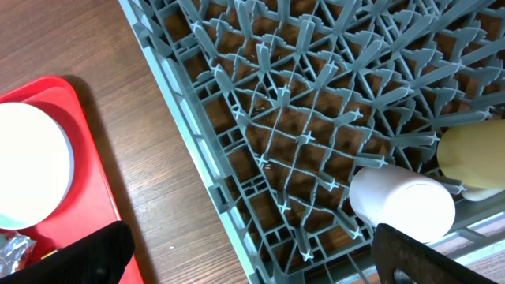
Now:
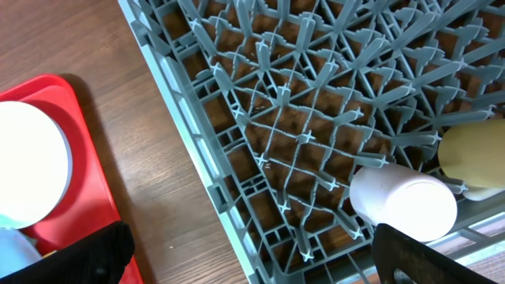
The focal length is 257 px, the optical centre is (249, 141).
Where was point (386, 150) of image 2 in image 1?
[385, 150]
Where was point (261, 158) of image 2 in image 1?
[261, 159]
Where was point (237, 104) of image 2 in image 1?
[237, 105]
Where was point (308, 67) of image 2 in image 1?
[308, 69]
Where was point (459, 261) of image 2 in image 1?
[458, 261]
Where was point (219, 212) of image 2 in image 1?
[220, 212]
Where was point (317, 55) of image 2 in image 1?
[317, 57]
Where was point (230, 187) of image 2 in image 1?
[230, 187]
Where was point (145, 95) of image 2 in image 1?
[147, 96]
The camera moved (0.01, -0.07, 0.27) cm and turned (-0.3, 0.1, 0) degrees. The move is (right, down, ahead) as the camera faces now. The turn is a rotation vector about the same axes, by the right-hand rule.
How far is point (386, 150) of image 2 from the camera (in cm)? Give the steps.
Match in image 1: (385, 150)
Lens distortion: small
Corrected for the turn = (385, 150) rotated by (0.3, -0.1, 0) degrees = (384, 149)
Disparity in x = 384 - 386 = -2 px, too small to triangulate
Estimated depth ≈ 32.2 cm
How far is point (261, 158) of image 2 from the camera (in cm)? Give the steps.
Match in image 1: (261, 159)
Lens distortion: small
Corrected for the turn = (261, 159) rotated by (0.3, -0.1, 0) degrees = (261, 158)
Disparity in x = 261 - 261 = 0 px, too small to triangulate
Estimated depth ≈ 32.8 cm
